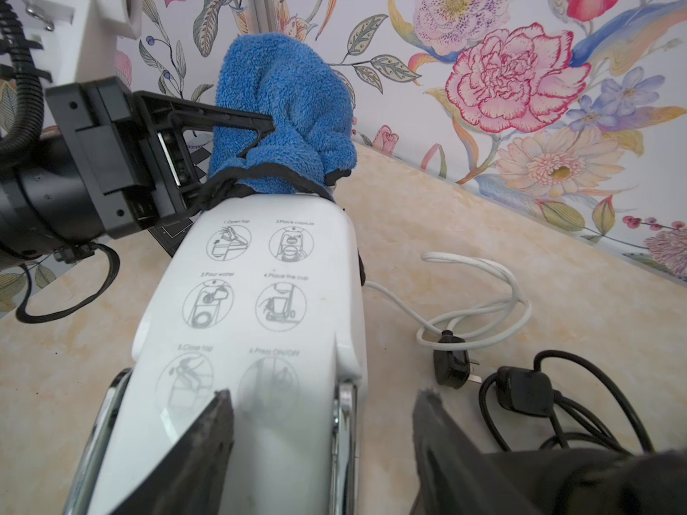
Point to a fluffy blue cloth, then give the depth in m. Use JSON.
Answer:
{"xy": [286, 115], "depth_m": 0.180}

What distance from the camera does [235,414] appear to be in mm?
98

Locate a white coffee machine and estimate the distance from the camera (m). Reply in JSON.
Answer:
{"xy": [259, 312], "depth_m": 0.118}

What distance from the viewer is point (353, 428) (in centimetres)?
10.0

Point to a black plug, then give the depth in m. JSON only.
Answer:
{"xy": [522, 387], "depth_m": 0.298}

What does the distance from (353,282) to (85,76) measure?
17.2 centimetres

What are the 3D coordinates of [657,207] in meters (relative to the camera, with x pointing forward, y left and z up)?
(0.394, -0.396, 0.059)

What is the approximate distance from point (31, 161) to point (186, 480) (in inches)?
6.23

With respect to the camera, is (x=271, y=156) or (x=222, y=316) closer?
(x=222, y=316)

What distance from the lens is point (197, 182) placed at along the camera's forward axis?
0.516ft

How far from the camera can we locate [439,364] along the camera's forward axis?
332mm

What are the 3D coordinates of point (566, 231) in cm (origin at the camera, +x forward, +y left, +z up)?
(47.8, -34.7, 3.8)

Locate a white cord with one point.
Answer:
[478, 308]

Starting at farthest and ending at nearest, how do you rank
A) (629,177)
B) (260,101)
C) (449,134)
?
(449,134) → (629,177) → (260,101)

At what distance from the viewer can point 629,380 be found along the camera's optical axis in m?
0.341

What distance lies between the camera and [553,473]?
0.140 meters

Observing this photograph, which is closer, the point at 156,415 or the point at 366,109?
the point at 156,415

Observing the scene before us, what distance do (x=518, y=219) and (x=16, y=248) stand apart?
544mm

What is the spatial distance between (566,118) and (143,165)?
47.0 cm

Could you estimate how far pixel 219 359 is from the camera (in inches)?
4.19

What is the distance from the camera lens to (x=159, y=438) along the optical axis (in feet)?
0.305
